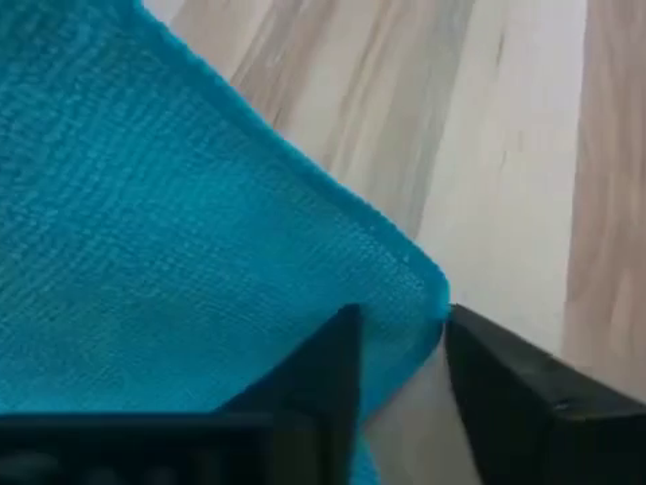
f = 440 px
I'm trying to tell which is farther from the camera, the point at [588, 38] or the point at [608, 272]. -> The point at [588, 38]
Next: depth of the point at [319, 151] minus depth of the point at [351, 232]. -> 59 millimeters
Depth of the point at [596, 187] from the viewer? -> 129 millimeters
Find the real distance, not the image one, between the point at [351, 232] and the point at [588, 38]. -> 136 millimeters
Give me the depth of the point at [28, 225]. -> 86 millimeters
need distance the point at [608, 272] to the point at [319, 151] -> 99 millimeters
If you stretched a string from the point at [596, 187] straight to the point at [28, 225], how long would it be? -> 147 millimeters
